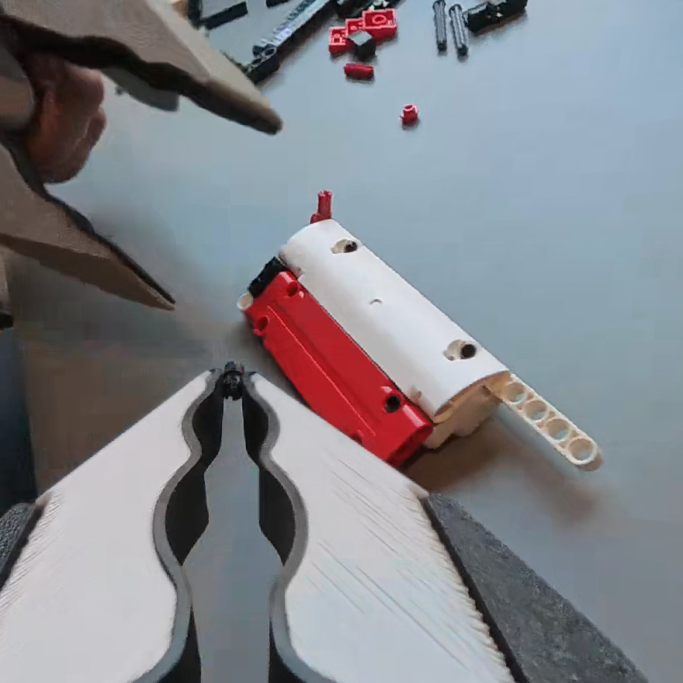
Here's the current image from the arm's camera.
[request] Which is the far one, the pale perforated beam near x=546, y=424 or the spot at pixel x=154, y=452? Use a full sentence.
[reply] Between the pale perforated beam near x=546, y=424 and the spot at pixel x=154, y=452, the object deeper in the scene is the pale perforated beam near x=546, y=424.
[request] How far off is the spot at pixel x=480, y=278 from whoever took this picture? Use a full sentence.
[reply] The distance between the lens and the spot at pixel x=480, y=278 is 23.3 cm.
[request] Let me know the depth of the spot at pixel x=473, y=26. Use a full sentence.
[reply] Along the camera's viewing axis, the spot at pixel x=473, y=26 is 32.0 cm out.
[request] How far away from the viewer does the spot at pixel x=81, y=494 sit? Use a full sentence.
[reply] The spot at pixel x=81, y=494 appears at a camera distance of 8.9 cm.
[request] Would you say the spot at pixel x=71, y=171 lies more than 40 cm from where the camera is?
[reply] No
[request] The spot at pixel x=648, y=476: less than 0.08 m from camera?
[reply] No
